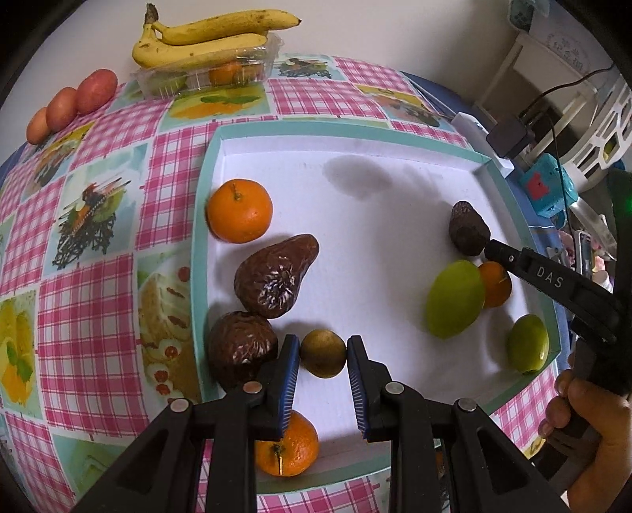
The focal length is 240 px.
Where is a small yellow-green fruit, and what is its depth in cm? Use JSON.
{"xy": [323, 354], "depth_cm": 11.4}
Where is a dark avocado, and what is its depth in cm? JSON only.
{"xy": [467, 233], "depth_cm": 15.8}
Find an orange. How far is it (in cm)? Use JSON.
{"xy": [239, 210], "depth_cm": 12.1}
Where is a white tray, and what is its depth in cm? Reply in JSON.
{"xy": [395, 189], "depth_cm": 18.7}
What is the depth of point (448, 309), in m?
0.131
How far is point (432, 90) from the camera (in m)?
0.334
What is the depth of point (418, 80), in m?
0.339
